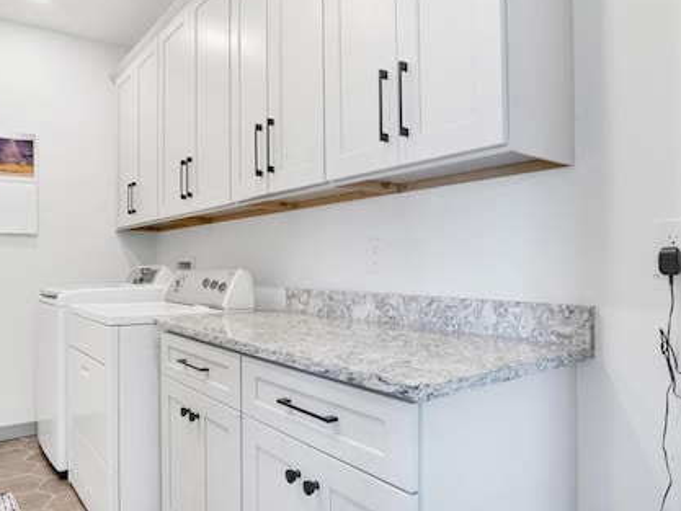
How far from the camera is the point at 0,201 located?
2.91m

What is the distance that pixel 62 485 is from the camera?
233cm

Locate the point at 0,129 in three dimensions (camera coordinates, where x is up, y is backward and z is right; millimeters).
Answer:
(758, -2926, -2048)

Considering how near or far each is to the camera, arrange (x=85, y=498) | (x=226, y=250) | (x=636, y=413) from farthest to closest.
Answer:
1. (x=226, y=250)
2. (x=85, y=498)
3. (x=636, y=413)

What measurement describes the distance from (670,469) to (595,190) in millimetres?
663

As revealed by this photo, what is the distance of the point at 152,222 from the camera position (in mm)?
2884

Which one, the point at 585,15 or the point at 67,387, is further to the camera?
the point at 67,387

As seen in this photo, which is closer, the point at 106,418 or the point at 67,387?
the point at 106,418

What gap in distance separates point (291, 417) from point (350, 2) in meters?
1.17

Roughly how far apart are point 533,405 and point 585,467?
0.31 metres

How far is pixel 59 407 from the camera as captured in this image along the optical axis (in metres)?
2.32

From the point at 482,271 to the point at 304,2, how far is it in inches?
40.4

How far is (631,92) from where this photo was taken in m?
1.30

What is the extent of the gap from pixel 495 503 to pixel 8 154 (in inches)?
125

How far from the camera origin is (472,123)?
4.03ft

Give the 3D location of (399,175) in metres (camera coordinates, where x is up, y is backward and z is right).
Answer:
(0.23, -1.52, 0.16)

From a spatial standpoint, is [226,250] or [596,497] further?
[226,250]

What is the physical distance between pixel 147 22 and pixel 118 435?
247 cm

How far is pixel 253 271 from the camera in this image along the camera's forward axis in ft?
8.36

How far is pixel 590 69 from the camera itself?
4.51 ft

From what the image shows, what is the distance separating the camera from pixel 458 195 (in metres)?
1.63

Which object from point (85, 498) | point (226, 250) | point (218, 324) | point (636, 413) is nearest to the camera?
point (636, 413)

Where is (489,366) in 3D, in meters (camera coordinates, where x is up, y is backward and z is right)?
(-0.22, -1.07, 0.29)
